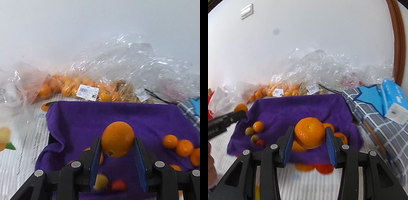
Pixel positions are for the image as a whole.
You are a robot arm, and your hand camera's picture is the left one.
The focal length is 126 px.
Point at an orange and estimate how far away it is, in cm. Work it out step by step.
Position in the image: (117, 139)
Endpoints: (112, 157), (122, 121)
Apparent size = √((122 - 112)² + (157 - 121)²) = 37 px
Real size ≈ 3.5 cm
Depth = focal length × real size / apparent size = 126 × 3.5 / 37 = 11.9 cm
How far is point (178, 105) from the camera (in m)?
0.344
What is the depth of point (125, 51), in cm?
37.3
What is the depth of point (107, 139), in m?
0.109
